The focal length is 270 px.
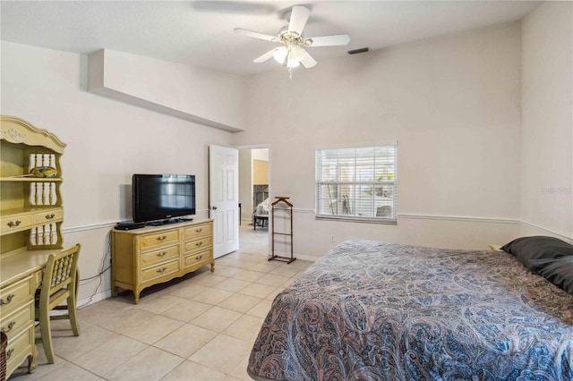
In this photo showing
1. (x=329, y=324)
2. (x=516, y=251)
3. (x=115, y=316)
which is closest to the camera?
(x=329, y=324)

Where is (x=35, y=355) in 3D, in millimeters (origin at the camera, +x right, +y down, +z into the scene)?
(-1866, 1228, 2043)

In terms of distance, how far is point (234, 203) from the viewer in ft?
18.0

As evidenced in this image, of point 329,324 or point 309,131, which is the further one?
point 309,131

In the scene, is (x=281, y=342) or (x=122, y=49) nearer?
(x=281, y=342)

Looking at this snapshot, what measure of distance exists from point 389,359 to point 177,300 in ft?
8.80

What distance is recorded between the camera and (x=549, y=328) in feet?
4.15

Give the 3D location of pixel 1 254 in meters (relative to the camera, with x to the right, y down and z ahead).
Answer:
(-2.36, 0.53, 2.28)

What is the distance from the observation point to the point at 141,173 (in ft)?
12.2

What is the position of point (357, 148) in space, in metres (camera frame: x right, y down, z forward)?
(1.17, -0.70, 4.51)

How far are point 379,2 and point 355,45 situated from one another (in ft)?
3.92

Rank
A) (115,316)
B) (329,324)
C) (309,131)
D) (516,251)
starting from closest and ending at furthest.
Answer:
1. (329,324)
2. (516,251)
3. (115,316)
4. (309,131)

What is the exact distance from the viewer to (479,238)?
3.72 meters

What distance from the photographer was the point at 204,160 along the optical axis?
486 centimetres

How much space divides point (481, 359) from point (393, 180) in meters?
3.33

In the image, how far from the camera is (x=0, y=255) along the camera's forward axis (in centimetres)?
225

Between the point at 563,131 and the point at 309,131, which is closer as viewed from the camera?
the point at 563,131

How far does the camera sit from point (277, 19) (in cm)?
299

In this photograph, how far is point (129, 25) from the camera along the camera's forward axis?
2.71m

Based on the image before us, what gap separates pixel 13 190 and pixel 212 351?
89.8 inches

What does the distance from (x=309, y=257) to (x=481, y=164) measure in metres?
2.96

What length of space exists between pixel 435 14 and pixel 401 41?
2.71 feet

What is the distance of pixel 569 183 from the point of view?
235cm
